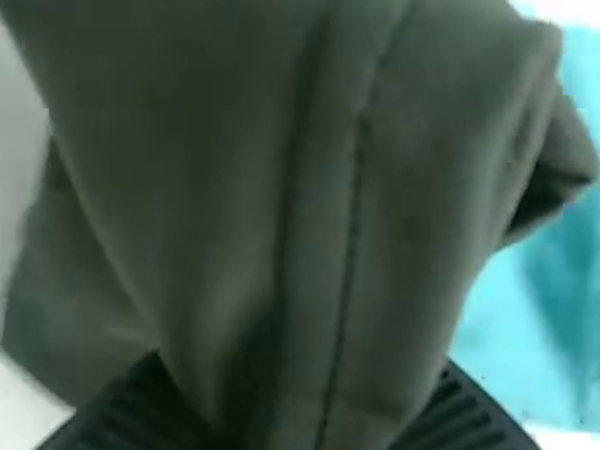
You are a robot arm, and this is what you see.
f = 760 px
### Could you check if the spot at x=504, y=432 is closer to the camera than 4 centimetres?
No.

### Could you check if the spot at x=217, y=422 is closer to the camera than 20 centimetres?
Yes.

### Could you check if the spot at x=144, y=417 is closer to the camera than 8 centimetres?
No.

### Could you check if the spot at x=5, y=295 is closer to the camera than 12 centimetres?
No.

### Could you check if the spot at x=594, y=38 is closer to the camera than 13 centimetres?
No.

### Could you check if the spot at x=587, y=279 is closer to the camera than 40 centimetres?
Yes.

